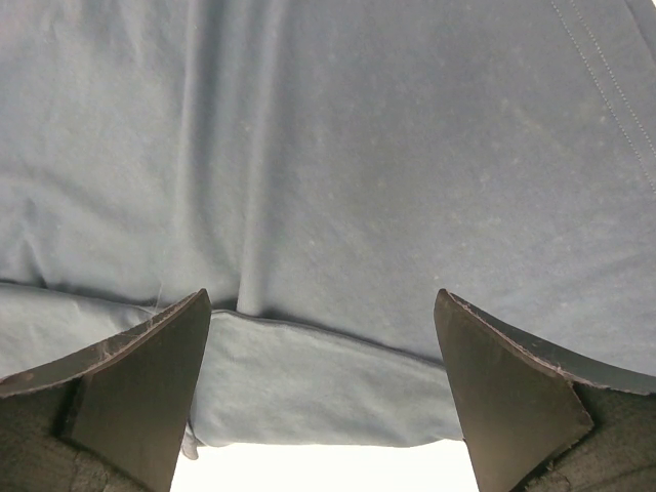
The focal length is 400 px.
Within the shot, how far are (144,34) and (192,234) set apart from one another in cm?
11.7

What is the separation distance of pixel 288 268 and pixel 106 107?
14.7cm

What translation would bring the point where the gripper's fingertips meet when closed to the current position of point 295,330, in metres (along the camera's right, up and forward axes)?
(-0.018, -0.034, 0.113)

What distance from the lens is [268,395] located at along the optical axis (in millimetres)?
285

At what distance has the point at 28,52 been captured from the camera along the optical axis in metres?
0.240

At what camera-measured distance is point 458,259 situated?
0.735 feet

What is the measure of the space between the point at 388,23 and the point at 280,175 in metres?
0.096

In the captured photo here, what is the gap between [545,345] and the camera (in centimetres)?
9.4

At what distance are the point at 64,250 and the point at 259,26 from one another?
208 millimetres

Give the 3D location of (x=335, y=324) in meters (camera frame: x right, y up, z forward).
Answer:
(0.006, -0.049, 0.255)

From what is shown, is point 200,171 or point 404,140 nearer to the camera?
point 404,140

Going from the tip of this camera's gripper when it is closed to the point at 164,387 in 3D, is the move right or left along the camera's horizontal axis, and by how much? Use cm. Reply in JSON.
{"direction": "left", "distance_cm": 4.2}

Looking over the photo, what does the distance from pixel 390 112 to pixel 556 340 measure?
0.522ft

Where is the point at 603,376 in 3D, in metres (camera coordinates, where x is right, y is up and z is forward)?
(0.051, -0.024, 0.073)

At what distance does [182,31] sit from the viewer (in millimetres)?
216

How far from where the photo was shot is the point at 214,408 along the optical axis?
0.302 meters

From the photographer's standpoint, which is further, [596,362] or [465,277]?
[465,277]

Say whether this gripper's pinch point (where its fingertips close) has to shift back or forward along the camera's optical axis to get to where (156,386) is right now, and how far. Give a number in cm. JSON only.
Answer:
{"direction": "back", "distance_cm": 4.6}

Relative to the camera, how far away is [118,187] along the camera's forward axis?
0.257m

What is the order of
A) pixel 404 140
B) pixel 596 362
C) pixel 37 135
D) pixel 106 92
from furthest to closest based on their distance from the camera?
pixel 37 135 → pixel 106 92 → pixel 404 140 → pixel 596 362

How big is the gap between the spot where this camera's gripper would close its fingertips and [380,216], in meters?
0.092

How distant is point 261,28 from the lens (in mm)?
207

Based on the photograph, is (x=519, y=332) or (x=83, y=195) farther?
(x=83, y=195)

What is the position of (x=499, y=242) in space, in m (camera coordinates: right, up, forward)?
(0.094, 0.002, 0.216)

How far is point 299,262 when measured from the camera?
246 millimetres

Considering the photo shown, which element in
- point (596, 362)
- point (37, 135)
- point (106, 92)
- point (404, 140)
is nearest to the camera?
point (596, 362)

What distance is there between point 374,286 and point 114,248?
0.587 ft
